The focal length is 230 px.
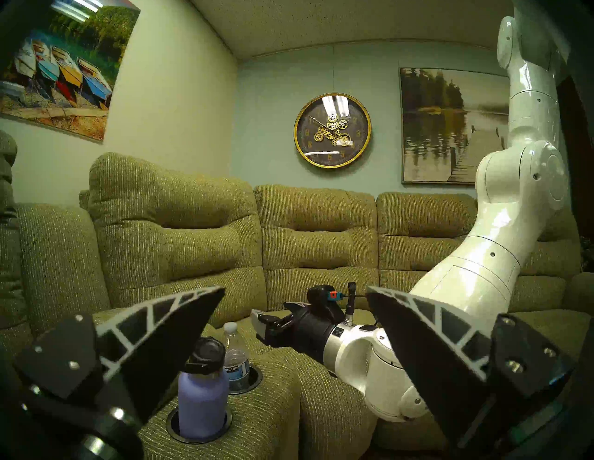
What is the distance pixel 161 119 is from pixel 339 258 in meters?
1.329

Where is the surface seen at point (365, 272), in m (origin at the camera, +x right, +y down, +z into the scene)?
(0.380, 0.237, 1.201)

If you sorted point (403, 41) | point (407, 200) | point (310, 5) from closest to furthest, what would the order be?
point (407, 200) < point (310, 5) < point (403, 41)

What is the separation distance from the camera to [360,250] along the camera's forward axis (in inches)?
48.32

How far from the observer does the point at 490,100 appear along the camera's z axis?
52.77 inches

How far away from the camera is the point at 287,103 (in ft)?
6.035

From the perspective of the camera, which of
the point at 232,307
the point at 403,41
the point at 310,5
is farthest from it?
the point at 403,41

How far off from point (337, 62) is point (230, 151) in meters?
1.182

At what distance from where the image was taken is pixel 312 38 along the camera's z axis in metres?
1.680

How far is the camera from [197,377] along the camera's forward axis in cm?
26.7

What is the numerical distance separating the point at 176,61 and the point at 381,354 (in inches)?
72.35

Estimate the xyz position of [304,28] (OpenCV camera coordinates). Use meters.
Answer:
(0.071, -1.597, 1.576)

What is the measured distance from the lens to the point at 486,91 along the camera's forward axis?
134.5 centimetres

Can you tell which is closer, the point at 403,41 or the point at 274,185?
the point at 274,185

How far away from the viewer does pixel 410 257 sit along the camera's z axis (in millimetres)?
1187

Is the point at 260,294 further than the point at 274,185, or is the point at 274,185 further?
the point at 274,185

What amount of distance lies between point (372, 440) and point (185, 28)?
8.027 ft

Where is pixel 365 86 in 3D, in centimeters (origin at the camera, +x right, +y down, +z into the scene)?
(54.3, -110.9, 164.6)

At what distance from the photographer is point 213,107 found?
170.5 cm

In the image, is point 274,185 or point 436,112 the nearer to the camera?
point 274,185

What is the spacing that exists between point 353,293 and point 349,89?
1.841 m

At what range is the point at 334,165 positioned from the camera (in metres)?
1.705

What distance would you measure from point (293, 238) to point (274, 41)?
1.765m
